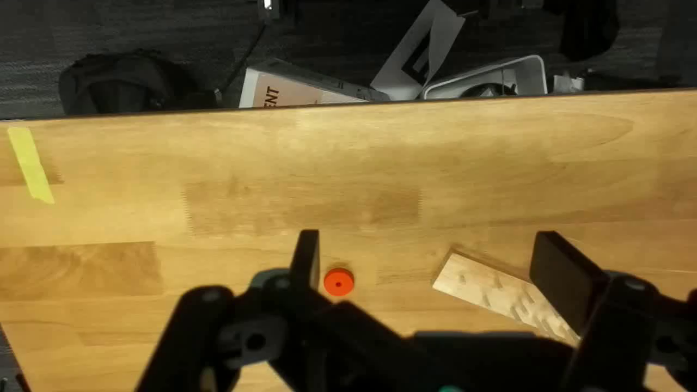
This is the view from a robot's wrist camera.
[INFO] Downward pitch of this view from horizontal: 69 degrees
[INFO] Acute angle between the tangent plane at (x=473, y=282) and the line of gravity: 89 degrees
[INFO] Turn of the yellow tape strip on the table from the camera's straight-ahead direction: 6 degrees
